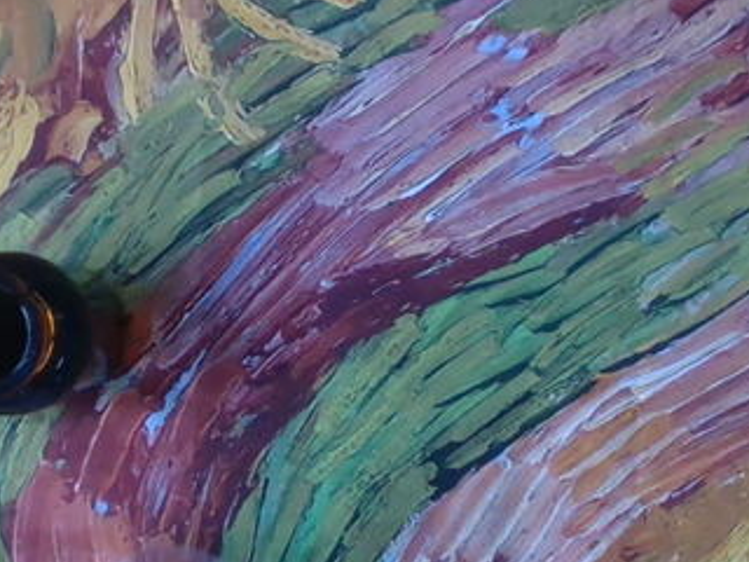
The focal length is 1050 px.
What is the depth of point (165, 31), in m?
0.425
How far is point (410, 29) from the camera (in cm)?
42.7
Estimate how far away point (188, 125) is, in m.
0.425
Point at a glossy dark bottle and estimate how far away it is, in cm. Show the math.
Pixel: (1, 321)
Endpoints: (0, 254), (0, 413)
Span in pixels = 413 − 254 = 159 px
Physical span ≈ 5.1 cm
Depth = focal length × physical span / span in pixels = 1050 × 5.1 / 159 = 33.7 cm
